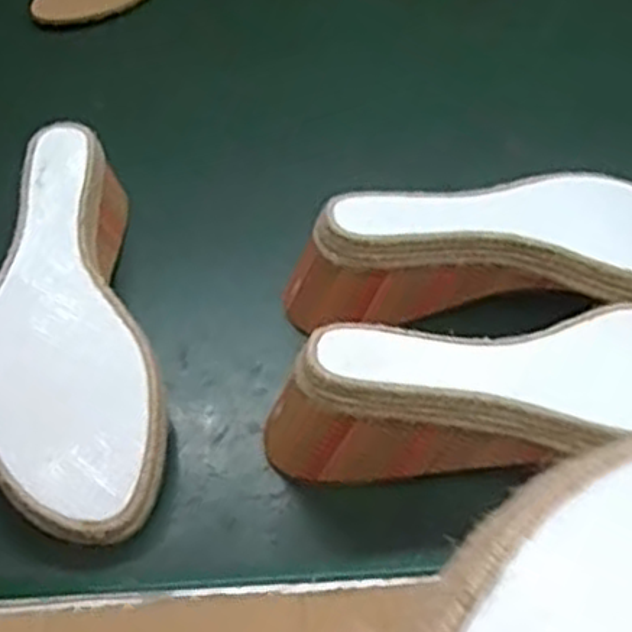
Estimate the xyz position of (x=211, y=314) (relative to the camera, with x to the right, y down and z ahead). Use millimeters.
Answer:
(-60, -1, 544)

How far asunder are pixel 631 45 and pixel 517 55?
0.287 ft

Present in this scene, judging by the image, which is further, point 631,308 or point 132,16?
point 132,16

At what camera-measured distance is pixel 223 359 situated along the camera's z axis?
1.708 feet

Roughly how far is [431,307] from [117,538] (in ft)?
0.669

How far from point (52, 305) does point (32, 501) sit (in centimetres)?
9.8

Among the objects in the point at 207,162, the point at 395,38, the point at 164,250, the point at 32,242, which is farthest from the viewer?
the point at 395,38

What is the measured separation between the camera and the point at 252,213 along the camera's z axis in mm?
608

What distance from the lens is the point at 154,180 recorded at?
61.6 centimetres

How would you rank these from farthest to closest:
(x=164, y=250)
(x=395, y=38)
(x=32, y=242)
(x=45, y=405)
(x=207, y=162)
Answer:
1. (x=395, y=38)
2. (x=207, y=162)
3. (x=164, y=250)
4. (x=32, y=242)
5. (x=45, y=405)

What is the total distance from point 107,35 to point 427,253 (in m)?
0.379

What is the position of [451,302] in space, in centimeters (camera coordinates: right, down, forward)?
(7.5, -0.7, 51.9)

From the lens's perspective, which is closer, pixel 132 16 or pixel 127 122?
pixel 127 122

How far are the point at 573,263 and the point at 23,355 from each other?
0.282 meters

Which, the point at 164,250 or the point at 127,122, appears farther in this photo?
the point at 127,122

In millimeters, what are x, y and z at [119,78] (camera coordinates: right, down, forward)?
(-146, -176, 700)

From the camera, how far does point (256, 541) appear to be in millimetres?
444

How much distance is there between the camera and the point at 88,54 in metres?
0.721

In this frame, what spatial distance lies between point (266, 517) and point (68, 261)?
166mm

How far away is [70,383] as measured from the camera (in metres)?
0.453

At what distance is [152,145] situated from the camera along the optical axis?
0.644 meters

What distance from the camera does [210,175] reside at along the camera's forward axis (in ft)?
2.066

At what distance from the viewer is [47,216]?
511 millimetres
